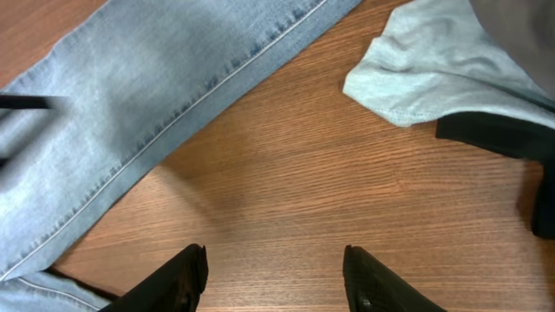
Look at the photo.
**Does moving the gripper forward 10cm result in the fingertips passing the jeans at x=162, y=59?**
no

**Which way should the gripper move sideways to get away from the jeans at x=162, y=59, left or right?**
right

**Hey, can you tell whether the gripper is left or right of the grey garment at x=434, y=72 in this picture?**
left

